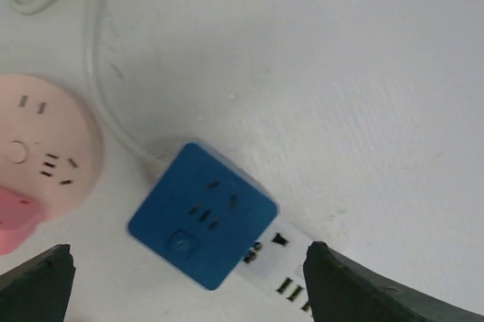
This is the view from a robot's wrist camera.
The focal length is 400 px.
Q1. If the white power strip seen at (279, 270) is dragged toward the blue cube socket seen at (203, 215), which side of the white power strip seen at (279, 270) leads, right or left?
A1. Left.

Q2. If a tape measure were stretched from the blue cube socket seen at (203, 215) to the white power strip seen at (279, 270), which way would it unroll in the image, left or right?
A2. Right.

